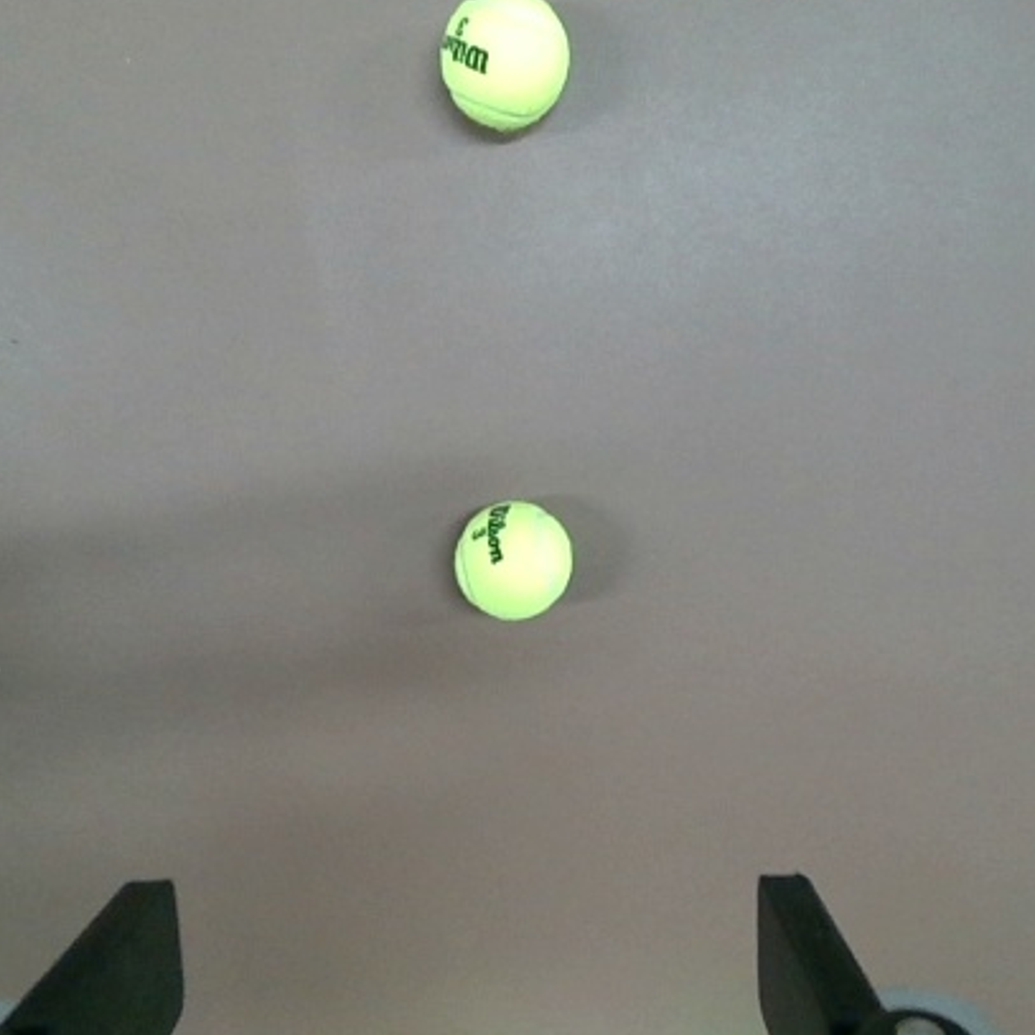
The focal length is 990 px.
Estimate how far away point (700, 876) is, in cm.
66.5
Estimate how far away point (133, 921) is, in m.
0.138
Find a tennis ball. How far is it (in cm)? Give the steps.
Position in the image: (504, 54)
Edge pixels: (441, 59), (568, 59)
Apparent size = 568 - 441 = 127 px
Physical size ~ 6.6 cm
Distance from the camera = focal length * physical size / apparent size = 990 * 6.6 / 127 = 51.4 cm
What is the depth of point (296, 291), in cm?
58.0
